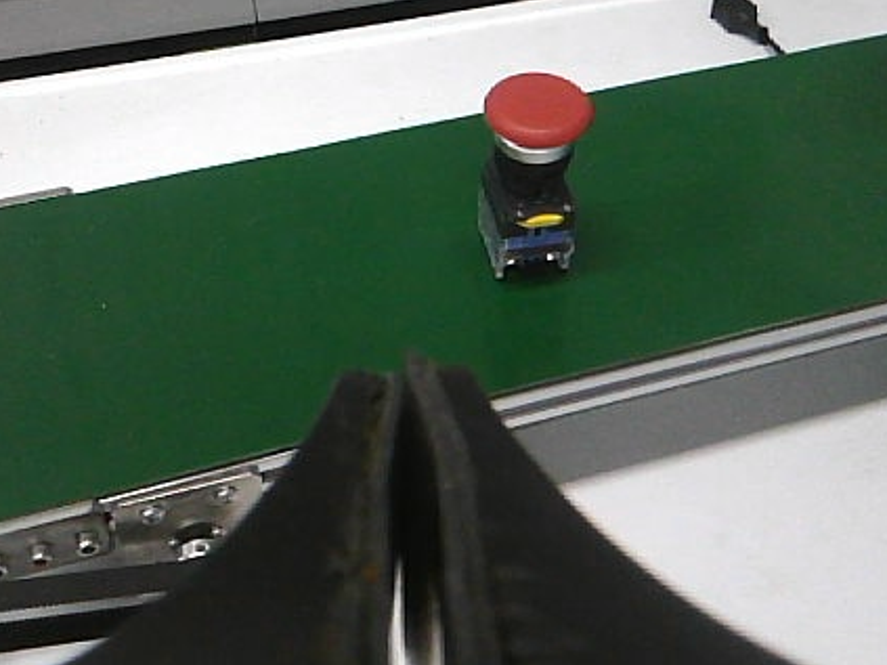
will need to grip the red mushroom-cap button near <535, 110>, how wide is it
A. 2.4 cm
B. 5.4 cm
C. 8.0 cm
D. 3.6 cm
D. 3.6 cm
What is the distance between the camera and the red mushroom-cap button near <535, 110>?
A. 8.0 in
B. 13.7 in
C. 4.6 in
B. 13.7 in
